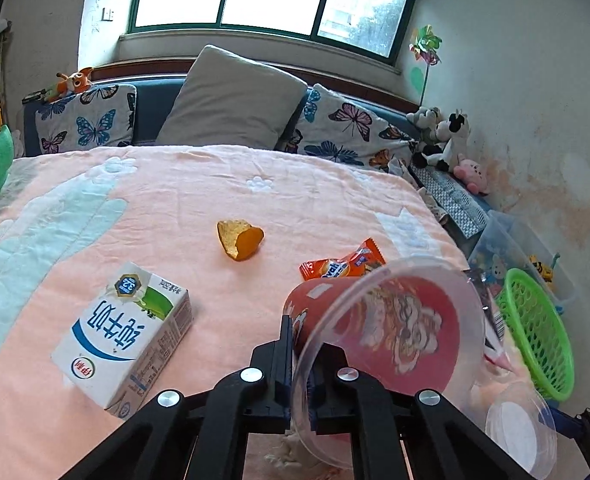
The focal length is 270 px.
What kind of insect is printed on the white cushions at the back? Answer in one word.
Butterflies
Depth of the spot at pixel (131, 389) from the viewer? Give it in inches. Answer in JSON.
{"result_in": 5.0}
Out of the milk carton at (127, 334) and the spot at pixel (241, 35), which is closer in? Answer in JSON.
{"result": "milk carton at (127, 334)"}
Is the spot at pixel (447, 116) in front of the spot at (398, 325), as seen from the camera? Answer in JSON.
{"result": false}
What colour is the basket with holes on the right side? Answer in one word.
Green
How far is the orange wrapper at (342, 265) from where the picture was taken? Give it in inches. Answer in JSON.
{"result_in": 10.0}
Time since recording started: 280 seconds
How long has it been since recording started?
It has been 280 seconds since recording started.
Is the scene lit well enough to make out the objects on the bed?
Yes, the scene is bright enough to see the objects on the bed clearly.
